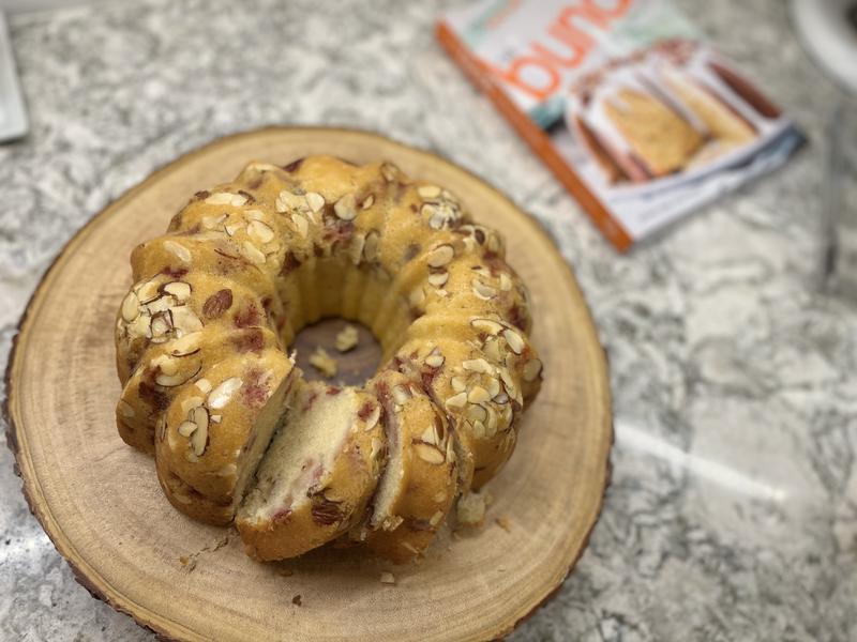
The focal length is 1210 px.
<question>how wide the bundt cake at (267,400) is (m)? No need to be exact.</question>
<answer>0.23</answer>
<question>How much length does the slice of cake cut from cake at (315,472) have (m)? No need to be exact.</question>
<answer>0.10</answer>
<question>What distance separates the bundt cake at (267,400) from the camera (m)? No need to be exact.</question>
<answer>0.64</answer>
<question>Report the depth value at the slice of cake cut from cake at (315,472). Report lengths in m. No need to be exact.</question>
<answer>0.65</answer>
